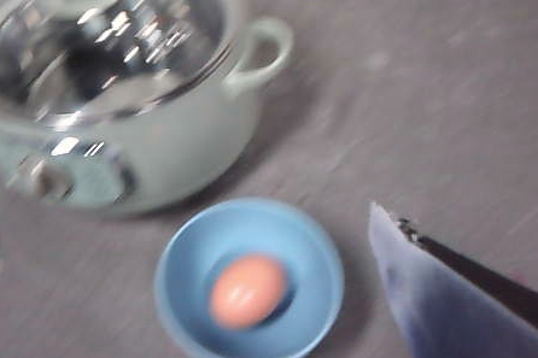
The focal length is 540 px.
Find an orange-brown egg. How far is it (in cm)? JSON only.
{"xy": [247, 292], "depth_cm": 37.2}
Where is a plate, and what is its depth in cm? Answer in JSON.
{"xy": [193, 312], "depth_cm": 38.3}
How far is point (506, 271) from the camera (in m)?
0.392
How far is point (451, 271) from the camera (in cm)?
10.2
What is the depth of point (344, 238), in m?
0.430
